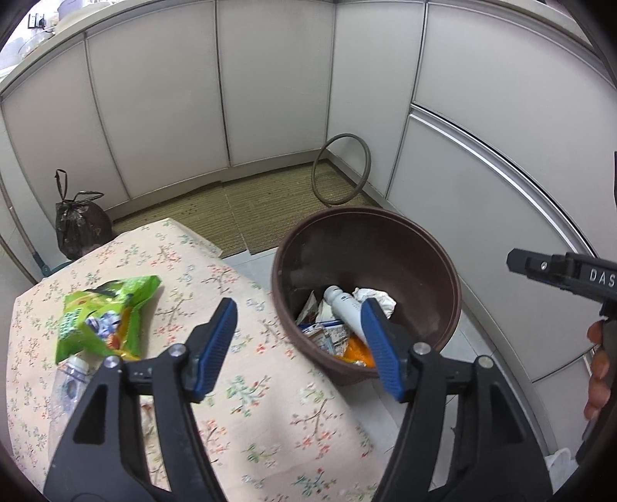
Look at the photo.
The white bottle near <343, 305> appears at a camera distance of four hundred thirty-nine millimetres.
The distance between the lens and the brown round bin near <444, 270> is three hundred two millimetres.
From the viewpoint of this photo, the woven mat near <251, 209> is seven hundred ninety-six millimetres away.
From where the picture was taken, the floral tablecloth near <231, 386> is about two hundred fourteen millimetres away.
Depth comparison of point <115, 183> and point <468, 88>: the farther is point <115, 183>.
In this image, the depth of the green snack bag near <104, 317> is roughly one hundred eighty millimetres.
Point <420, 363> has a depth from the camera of sixty-four millimetres.
